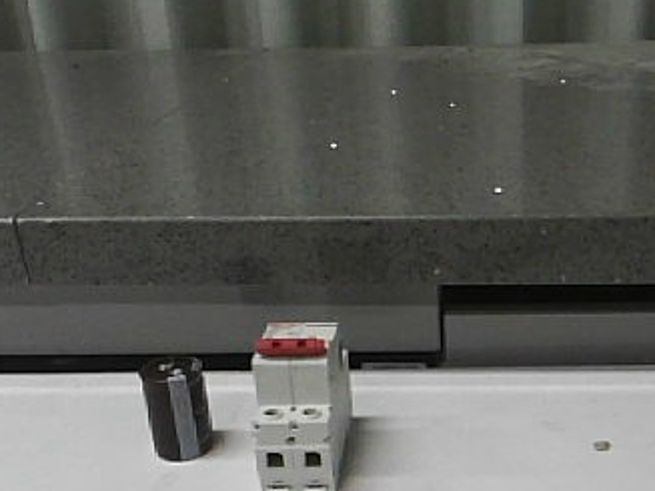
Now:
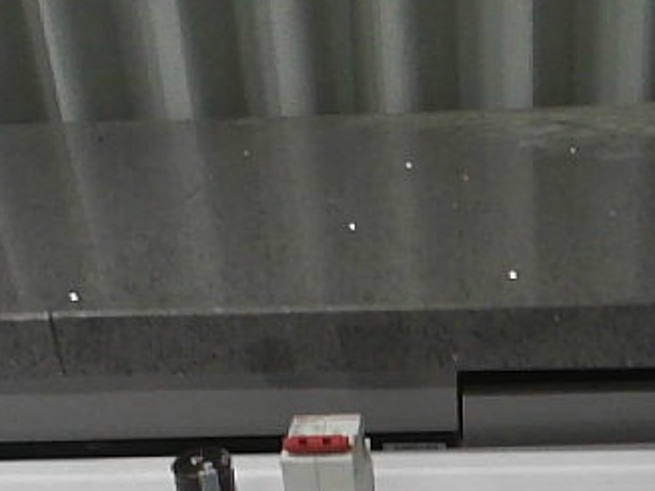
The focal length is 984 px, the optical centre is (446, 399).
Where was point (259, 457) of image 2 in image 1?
[232, 374]
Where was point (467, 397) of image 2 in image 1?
[449, 316]
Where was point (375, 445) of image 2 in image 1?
[353, 364]
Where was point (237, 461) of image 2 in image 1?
[209, 377]
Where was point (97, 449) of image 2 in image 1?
[64, 365]
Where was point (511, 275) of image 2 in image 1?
[497, 190]
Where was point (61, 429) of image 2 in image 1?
[27, 344]
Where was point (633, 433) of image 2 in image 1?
[619, 356]
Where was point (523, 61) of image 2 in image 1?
out of view
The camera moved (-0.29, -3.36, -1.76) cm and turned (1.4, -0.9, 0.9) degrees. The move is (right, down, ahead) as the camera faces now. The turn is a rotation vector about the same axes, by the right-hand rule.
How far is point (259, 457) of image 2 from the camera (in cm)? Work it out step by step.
Match in image 1: (232, 374)
Lens distortion: small
Without the rotation = (232, 374) rotated by (-1.4, 0.9, -0.9) degrees = (248, 401)
Parallax in y = 401 - 457 = -56 px
Pixels from centre = 401 - 399 = 2 px
Depth = (focal length * move down - pixels from centre * move ahead) / parallax = (984 * (-3.36) - 2 * (-1.76)) / (-56) = (-3306.24 - (-3.52)) / (-56) = -3302.72 / (-56) = 59.0 cm
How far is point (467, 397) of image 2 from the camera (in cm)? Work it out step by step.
Match in image 1: (449, 316)
Lens distortion: small
Without the rotation = (449, 316) rotated by (-1.4, 0.9, -0.9) degrees = (463, 340)
Parallax in y = 340 - 397 = -57 px
Pixels from centre = 340 - 399 = -59 px
Depth = (focal length * move down - pixels from centre * move ahead) / parallax = (984 * (-3.36) - (-59) * (-1.76)) / (-57) = (-3306.24 - 103.84) / (-57) = -3410.08 / (-57) = 59.8 cm
